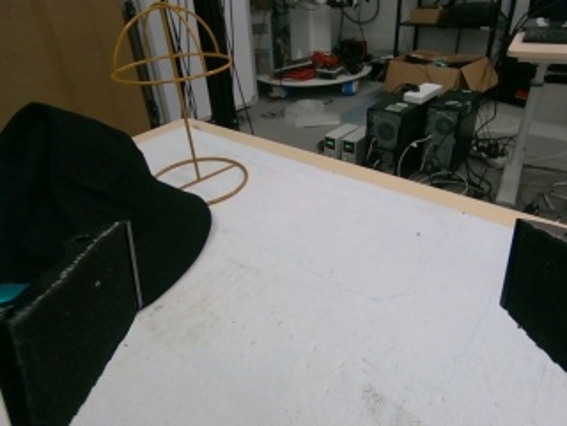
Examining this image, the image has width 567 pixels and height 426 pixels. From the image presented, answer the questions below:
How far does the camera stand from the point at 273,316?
372mm

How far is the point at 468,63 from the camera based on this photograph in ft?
7.934

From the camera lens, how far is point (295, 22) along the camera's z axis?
3227 mm

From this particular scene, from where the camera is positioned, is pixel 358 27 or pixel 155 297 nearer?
pixel 155 297

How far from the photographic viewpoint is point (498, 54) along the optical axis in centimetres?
260.7

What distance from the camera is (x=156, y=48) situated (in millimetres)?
2057

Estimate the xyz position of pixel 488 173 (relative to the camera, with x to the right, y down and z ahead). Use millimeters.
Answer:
(971, -189, 1834)

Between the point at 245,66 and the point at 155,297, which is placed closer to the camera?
the point at 155,297

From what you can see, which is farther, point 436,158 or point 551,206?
point 436,158

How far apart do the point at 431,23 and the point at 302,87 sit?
1.094 metres

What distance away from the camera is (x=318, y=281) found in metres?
0.409

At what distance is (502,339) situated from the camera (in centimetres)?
33.5

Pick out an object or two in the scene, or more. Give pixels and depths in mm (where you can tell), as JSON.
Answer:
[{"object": "hat", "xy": [80, 194], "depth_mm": 392}, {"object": "stand", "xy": [183, 98]}]

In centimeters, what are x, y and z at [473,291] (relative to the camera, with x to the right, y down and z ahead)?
(18.9, 7.8, 38.3)

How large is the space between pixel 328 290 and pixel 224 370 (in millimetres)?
132

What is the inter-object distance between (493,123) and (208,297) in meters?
2.429

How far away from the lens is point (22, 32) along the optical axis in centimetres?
161.4

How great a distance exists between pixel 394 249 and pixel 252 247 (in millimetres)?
165
